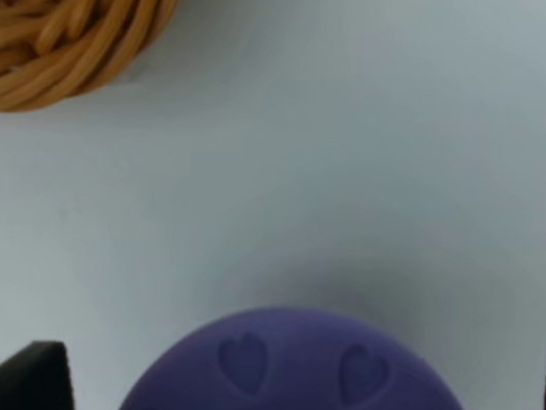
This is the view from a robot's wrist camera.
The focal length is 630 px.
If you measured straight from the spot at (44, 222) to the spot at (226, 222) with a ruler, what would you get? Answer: 54mm.
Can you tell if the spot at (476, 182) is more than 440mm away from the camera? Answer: No.
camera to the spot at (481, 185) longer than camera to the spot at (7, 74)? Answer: Yes.
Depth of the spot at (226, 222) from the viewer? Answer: 190mm.
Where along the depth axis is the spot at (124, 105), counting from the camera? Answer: 194mm.
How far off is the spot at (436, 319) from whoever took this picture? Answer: 186mm.
